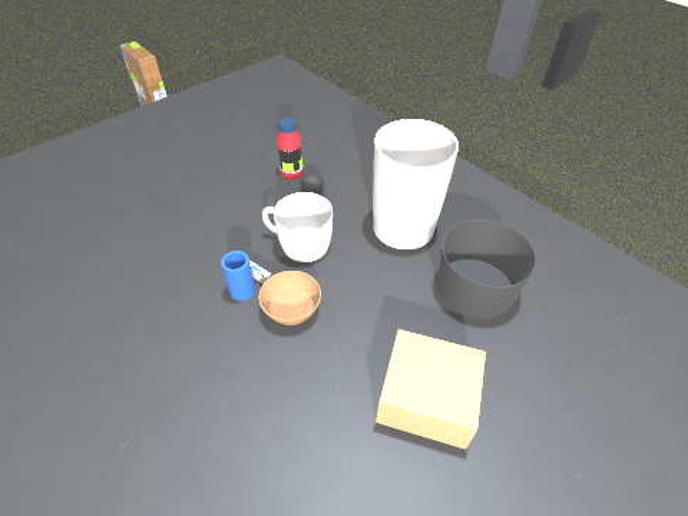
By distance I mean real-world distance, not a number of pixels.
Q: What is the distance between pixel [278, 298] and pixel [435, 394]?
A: 0.269 meters
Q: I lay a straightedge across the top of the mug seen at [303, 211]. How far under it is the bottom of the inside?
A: 0.069 meters
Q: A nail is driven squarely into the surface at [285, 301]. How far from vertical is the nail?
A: 0 degrees
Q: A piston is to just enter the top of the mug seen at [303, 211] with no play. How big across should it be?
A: 0.088 meters
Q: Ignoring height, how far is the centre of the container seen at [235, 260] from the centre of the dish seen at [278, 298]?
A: 0.084 meters
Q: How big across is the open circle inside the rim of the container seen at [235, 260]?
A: 0.031 meters
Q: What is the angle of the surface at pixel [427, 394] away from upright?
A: 90 degrees
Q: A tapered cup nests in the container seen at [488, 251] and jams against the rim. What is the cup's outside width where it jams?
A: 0.126 meters
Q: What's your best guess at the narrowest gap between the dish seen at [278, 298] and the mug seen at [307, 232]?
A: 0.041 meters
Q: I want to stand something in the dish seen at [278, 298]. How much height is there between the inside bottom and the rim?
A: 0.027 meters
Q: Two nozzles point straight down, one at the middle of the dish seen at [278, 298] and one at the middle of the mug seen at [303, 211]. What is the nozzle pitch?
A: 0.129 meters
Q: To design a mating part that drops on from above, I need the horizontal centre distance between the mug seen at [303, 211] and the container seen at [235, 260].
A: 0.131 meters
